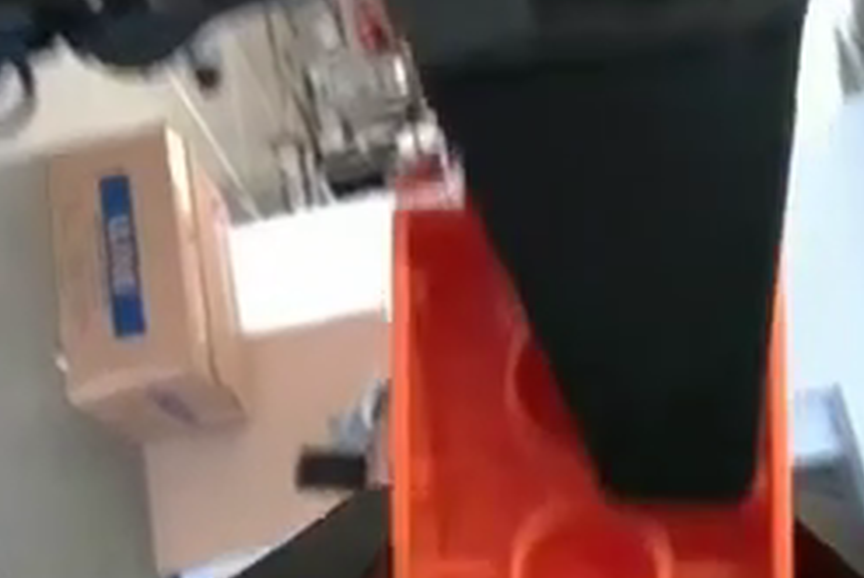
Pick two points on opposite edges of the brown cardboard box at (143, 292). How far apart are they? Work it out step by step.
True size ≈ 87.7 cm
Endpoints: (124, 137), (162, 436)
Apparent size = √((162 − 124)² + (436 − 137)²) = 301 px
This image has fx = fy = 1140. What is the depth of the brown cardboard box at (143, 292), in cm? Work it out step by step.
Distance = focal length × true size / apparent size = 1140 × 87.7 / 301 = 332.2 cm
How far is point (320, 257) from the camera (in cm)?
389.3
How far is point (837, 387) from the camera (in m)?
3.368
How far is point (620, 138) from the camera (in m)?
0.088
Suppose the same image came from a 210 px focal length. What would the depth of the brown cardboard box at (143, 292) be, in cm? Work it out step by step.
Distance = focal length × true size / apparent size = 210 × 87.7 / 301 = 61.2 cm
